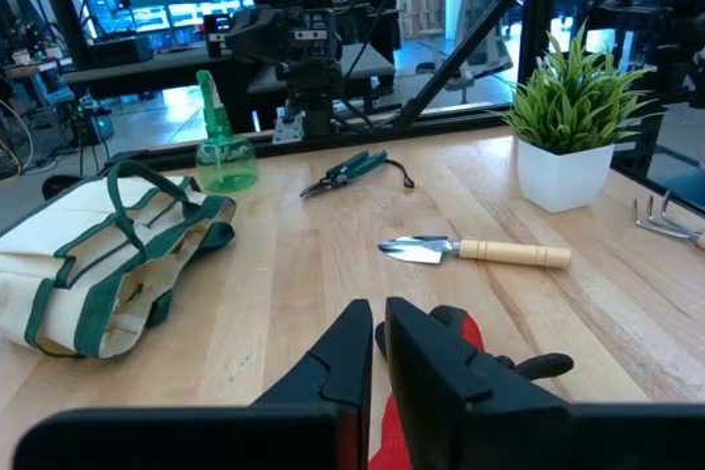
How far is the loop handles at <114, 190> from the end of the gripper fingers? About 33.0 centimetres straight-line.
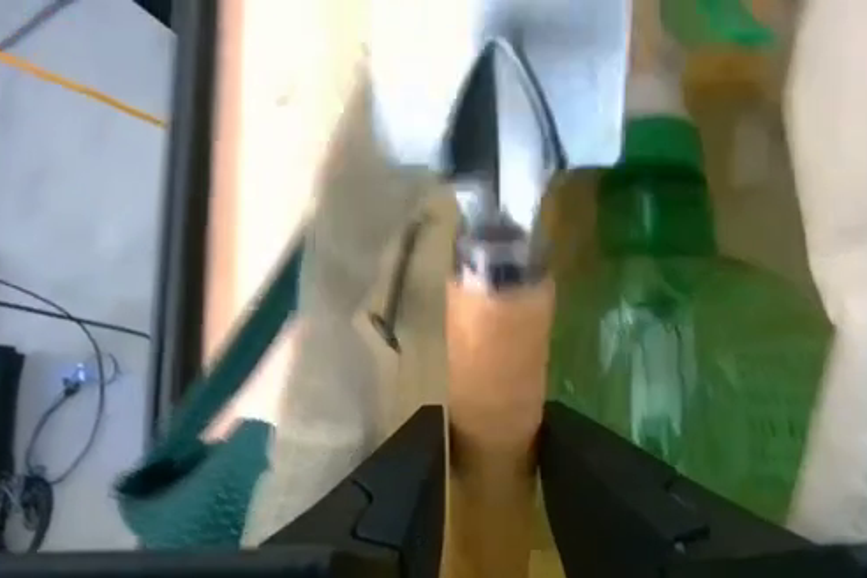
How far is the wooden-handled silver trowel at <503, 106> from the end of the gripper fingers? About 5.8 centimetres straight-line.
